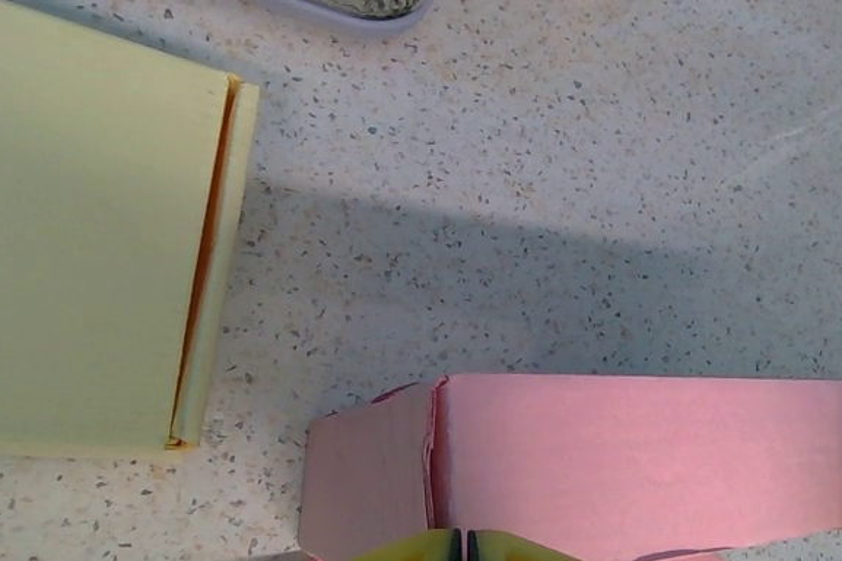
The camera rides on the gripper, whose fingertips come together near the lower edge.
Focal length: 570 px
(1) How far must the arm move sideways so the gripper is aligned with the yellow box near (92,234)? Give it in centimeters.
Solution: 8.8 to the left
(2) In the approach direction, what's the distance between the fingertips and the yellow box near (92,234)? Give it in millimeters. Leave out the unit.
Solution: 61
